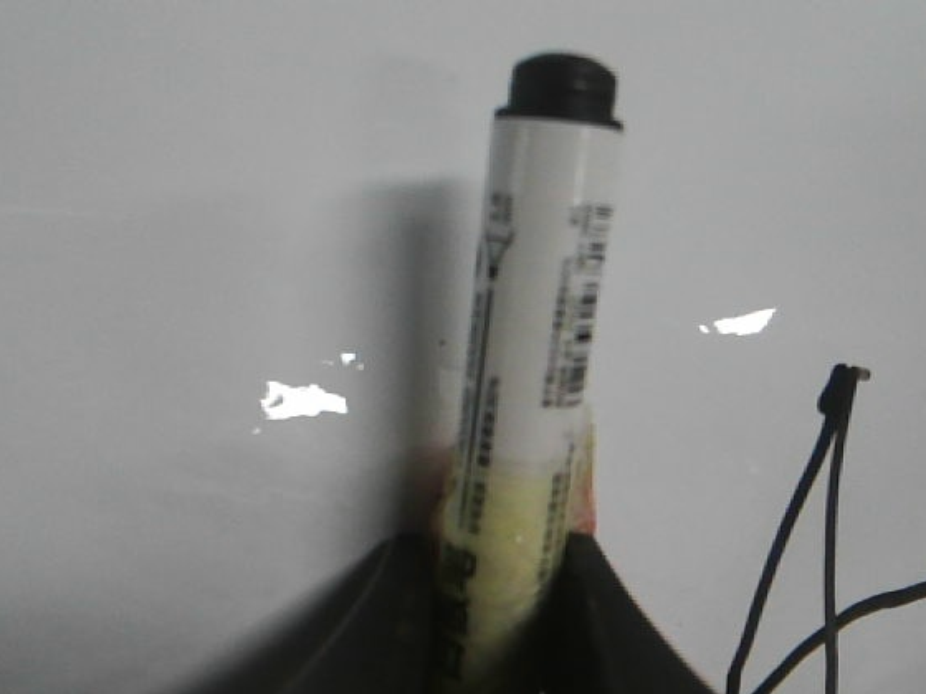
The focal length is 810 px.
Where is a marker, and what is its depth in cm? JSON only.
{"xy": [554, 136], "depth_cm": 9.1}
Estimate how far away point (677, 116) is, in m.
0.131
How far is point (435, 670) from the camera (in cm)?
9.2
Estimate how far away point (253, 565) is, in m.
0.112
